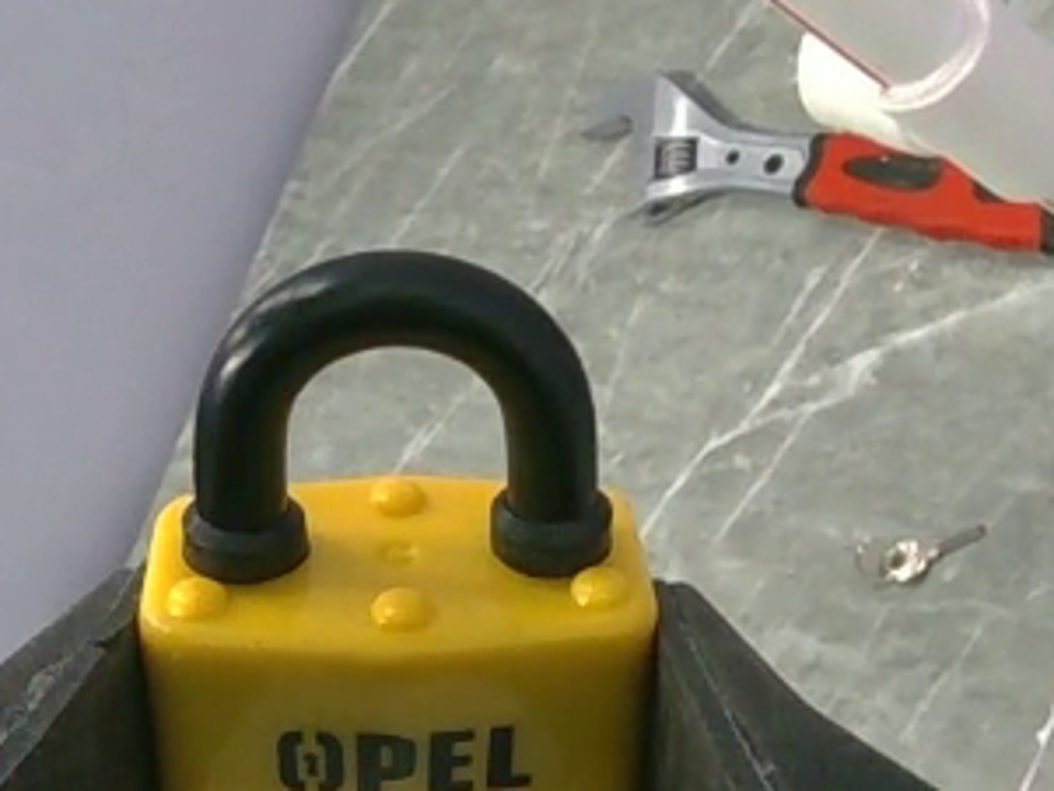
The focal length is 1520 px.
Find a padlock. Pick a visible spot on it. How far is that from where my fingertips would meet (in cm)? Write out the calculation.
Where the fingertips would meet: at (406, 611), depth ≈ 14.9 cm
Padlock: at (390, 621), depth ≈ 12.6 cm
Ahead = object depth - fingertip depth = 12.6 - 14.9 = -2.3 cm
Right of the fingertips ≈ 0.0 cm
Down from the fingertips ≈ -0.2 cm
Straight-line distance = √(ahead² + right² + down²) = √((-2.3)² + 0.0² + (-0.2)²) = 2.3 cm
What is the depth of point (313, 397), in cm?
75.5
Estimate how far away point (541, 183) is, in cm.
68.6
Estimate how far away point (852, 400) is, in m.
0.535
